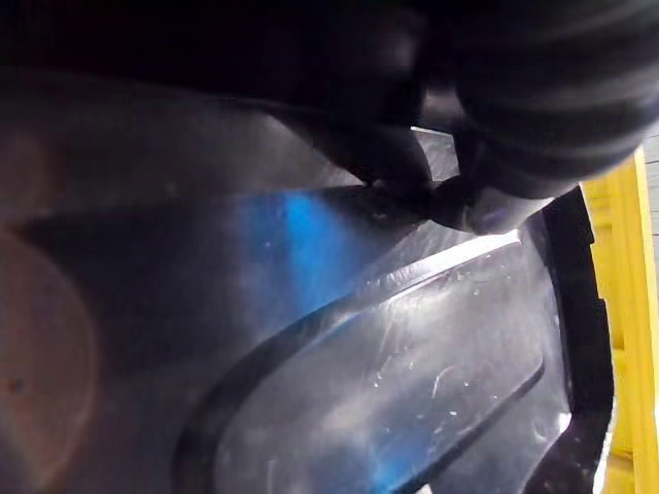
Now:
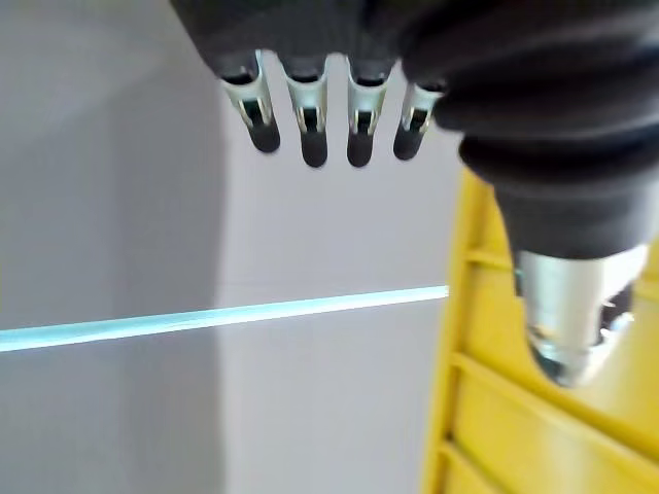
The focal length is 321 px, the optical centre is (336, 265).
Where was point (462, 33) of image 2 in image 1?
moved
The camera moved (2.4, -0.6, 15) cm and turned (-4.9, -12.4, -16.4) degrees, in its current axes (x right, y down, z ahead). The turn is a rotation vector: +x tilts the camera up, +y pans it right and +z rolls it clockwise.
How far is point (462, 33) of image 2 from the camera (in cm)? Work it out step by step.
Same point in image 1: it moved, so can't triangulate
Depth by eye: about 8.9 cm
